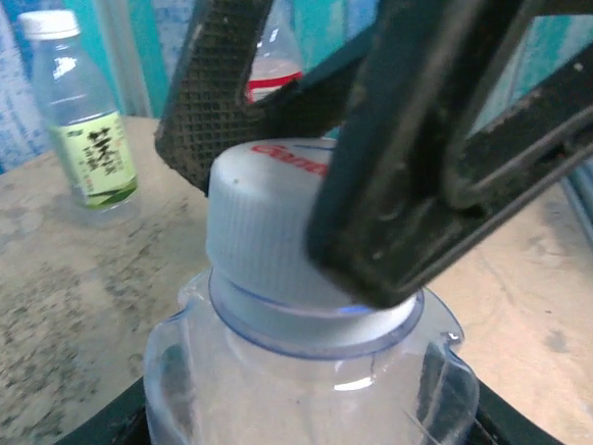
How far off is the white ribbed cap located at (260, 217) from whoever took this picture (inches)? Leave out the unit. 2.2
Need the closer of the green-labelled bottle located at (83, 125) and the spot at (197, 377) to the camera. spot at (197, 377)
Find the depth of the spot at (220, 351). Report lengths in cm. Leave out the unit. 7.0
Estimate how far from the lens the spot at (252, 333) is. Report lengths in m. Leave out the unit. 0.066
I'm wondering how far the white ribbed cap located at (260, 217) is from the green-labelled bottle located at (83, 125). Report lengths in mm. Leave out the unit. 367
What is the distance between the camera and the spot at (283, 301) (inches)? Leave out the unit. 2.4
